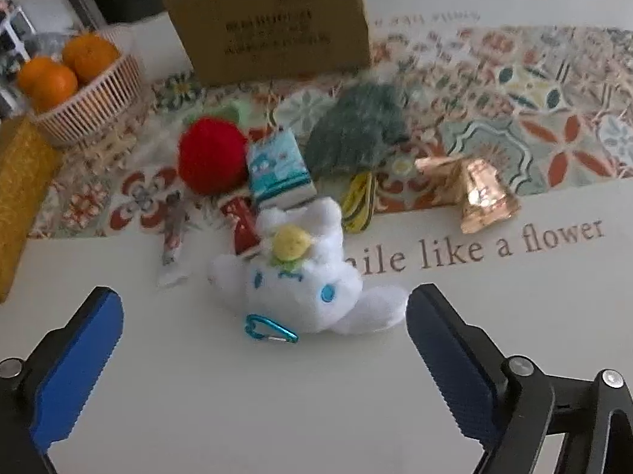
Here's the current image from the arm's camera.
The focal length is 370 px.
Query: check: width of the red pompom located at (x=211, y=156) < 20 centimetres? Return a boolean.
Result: True
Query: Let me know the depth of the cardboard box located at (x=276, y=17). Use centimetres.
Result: 39.1 centimetres
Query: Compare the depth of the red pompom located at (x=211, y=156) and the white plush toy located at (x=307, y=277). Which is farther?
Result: The red pompom
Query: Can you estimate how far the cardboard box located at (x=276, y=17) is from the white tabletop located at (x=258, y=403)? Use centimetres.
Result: 38.1 centimetres
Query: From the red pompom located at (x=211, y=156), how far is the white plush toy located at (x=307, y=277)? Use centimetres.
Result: 15.8 centimetres
